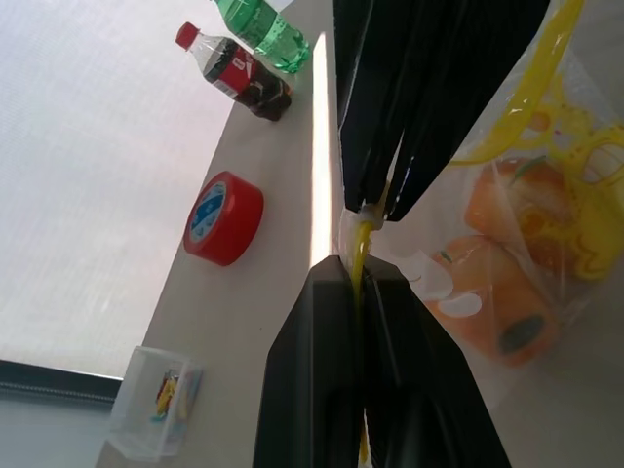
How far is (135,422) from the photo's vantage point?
0.417 metres

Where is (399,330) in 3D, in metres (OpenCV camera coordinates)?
(0.015, 0.015, 0.065)

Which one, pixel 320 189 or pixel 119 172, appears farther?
pixel 119 172

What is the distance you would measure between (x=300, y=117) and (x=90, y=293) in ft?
1.801

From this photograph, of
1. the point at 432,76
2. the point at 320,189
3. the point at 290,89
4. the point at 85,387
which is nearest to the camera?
the point at 432,76

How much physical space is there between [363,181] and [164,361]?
1.452 feet

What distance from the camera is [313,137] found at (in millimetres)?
452

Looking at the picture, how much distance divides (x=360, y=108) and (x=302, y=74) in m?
0.528

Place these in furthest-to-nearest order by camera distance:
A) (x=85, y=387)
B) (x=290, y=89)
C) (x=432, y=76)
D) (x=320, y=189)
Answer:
1. (x=85, y=387)
2. (x=290, y=89)
3. (x=320, y=189)
4. (x=432, y=76)

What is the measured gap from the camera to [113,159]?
0.752 meters

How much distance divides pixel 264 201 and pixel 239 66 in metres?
0.178

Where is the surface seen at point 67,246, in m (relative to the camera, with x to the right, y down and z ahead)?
(-0.455, 0.010, 0.718)

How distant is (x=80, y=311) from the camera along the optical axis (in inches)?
29.11

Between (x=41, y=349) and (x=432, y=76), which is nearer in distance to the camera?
(x=432, y=76)

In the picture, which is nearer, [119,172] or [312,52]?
[312,52]

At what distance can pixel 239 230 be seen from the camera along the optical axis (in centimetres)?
45.3

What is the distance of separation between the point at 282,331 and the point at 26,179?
31.27 inches

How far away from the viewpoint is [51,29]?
68.5 centimetres

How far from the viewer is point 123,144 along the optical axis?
762 mm

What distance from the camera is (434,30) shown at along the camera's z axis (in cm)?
5.9

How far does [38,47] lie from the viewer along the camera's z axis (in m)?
0.677

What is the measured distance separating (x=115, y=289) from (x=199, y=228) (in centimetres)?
40.4

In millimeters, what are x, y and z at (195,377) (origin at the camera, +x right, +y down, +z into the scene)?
(-124, 146, 412)
